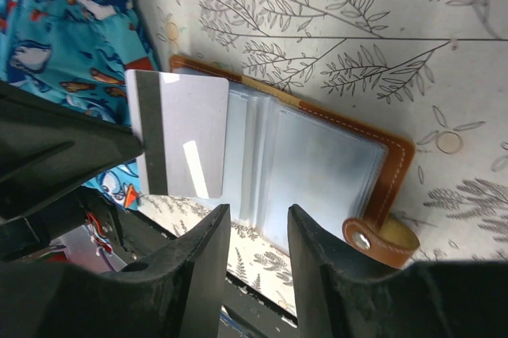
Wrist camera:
What is the depth value of the grey credit card at (187,141) in centimetres? Roughly is fine.
18 centimeters
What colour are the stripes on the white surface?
No stripes; it has a leafy pattern.
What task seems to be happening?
moving a card into or out of a card holder
sideways offset the card holder at (331,169) vs gripper
(in centimetres) Roughly is fine.
4 centimeters to the right
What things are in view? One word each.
card, wallet, fabric, gripper
What lateral offset separates the grey credit card at (187,141) from the gripper's fingertips in centimetres? Roughly is fine.
4 centimeters to the left
